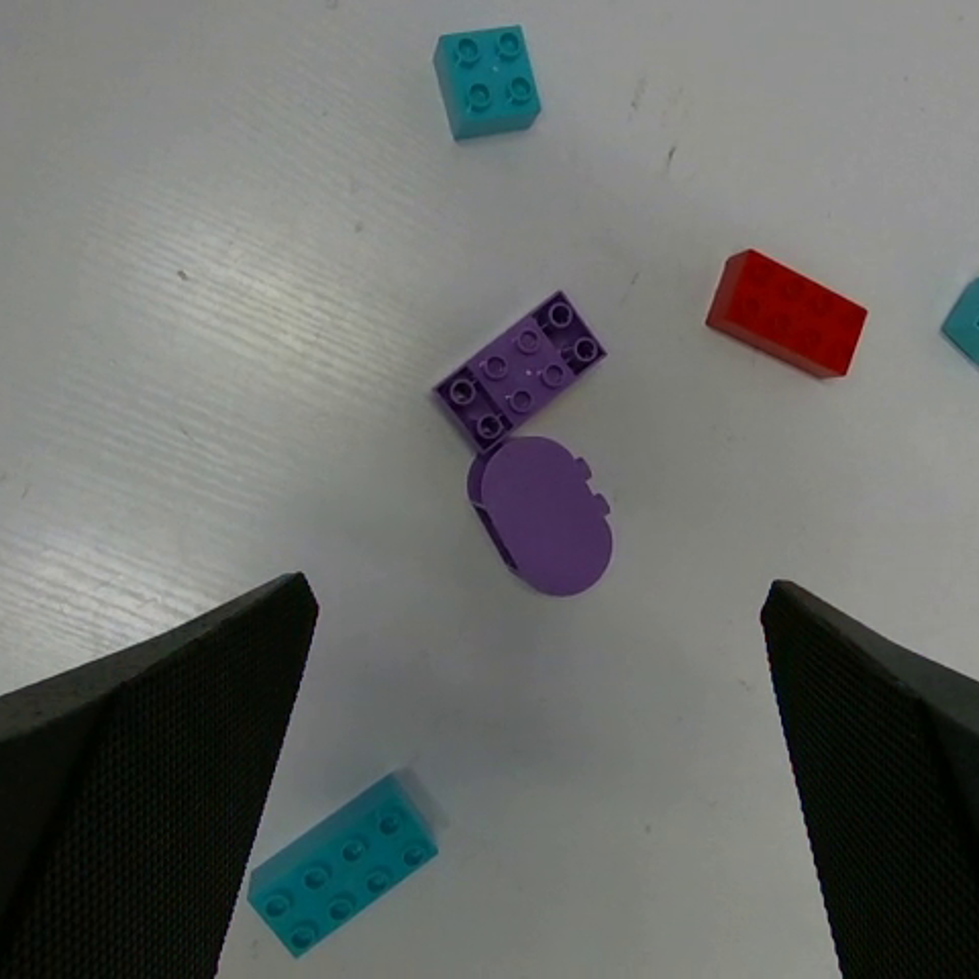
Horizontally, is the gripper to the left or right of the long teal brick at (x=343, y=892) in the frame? Right.
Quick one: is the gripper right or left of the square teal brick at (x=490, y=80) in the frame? Right.
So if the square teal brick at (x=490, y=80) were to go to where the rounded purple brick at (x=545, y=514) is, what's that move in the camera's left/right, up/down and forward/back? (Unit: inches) Right by 0.8 inches; down by 6.2 inches; forward by 0.2 inches.
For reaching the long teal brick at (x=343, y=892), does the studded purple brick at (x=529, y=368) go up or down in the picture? Down.
